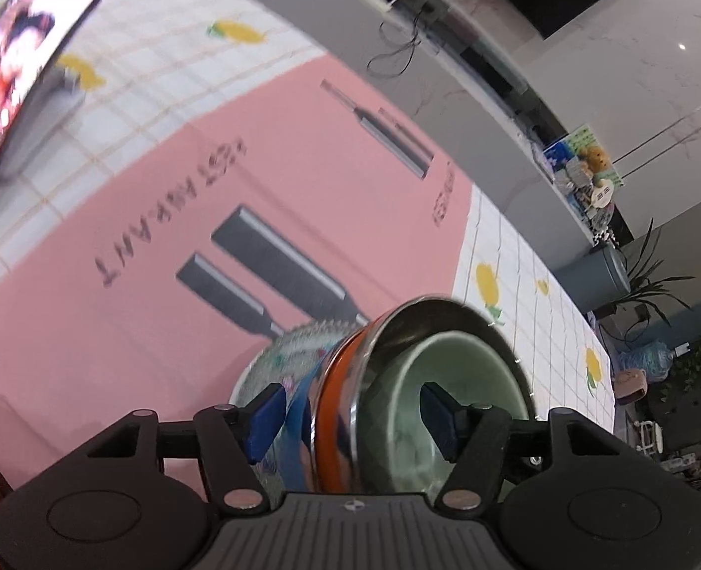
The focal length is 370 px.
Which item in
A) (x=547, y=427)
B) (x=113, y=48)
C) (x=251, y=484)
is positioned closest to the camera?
(x=251, y=484)

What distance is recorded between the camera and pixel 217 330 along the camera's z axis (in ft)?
0.72

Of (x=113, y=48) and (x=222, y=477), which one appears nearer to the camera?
(x=222, y=477)

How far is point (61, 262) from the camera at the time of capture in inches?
6.76

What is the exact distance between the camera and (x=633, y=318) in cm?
198.7

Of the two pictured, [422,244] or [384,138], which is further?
[384,138]

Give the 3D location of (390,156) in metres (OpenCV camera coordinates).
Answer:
(0.047, -0.155, 0.428)

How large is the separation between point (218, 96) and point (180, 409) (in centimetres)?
27.7

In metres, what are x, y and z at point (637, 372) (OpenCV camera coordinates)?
(1.777, 0.519, 1.746)

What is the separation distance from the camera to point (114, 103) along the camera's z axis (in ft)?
0.76

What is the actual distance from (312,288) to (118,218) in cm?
14.9

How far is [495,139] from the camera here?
1.37 m

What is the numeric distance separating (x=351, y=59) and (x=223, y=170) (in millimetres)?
1314

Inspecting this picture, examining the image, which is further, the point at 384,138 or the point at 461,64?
the point at 461,64

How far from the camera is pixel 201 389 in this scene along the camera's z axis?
0.646 ft

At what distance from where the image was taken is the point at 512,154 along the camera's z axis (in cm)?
138.5

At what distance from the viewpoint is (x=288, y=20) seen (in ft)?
4.03

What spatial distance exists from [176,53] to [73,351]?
1.006ft

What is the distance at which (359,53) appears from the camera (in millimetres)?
1272

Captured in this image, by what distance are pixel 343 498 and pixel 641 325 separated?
2.80 meters

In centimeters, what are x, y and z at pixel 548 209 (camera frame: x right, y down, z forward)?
(89.3, -35.0, 148.8)

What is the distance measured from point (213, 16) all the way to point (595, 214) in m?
1.84

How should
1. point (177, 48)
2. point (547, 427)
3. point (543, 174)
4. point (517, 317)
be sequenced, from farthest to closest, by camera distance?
1. point (543, 174)
2. point (517, 317)
3. point (177, 48)
4. point (547, 427)
